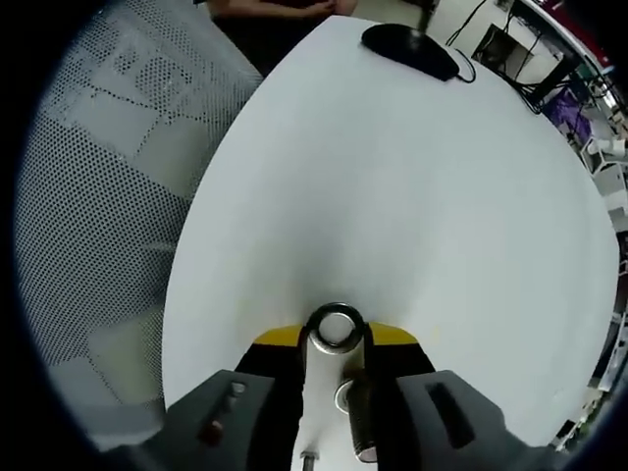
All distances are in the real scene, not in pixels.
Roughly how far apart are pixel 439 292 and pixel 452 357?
0.060 metres

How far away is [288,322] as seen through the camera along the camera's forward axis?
0.414 ft

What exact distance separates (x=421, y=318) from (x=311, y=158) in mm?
137

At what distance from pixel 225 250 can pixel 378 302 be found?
0.110 metres

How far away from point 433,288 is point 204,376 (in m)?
0.194

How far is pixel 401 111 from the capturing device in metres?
0.147

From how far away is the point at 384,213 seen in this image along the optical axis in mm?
135

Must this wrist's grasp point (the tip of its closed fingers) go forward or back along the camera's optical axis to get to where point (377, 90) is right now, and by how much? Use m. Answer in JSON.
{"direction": "forward", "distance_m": 0.023}

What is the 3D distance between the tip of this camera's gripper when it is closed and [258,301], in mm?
58

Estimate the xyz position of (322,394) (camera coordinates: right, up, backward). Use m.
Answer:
(-0.004, -0.118, -0.118)

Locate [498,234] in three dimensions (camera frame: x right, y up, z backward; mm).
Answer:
(147, 0, -132)

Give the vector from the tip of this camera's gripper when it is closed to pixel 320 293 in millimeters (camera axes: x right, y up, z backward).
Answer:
(-16, 17, -1)

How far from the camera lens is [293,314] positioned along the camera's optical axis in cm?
12.7

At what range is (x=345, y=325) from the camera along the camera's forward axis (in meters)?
0.125

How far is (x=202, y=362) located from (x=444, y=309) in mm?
193

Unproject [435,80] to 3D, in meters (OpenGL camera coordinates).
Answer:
(0.117, 0.166, -0.155)

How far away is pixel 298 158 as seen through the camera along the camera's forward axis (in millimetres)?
141

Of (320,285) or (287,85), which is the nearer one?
(320,285)

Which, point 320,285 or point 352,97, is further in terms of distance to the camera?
point 352,97

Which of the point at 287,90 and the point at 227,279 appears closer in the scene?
the point at 227,279

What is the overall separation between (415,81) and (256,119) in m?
0.160

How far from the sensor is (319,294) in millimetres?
129

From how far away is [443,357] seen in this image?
0.120 metres

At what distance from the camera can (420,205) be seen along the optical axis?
0.136m

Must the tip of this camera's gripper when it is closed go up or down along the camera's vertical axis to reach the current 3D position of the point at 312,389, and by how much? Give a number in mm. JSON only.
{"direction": "down", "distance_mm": 57}
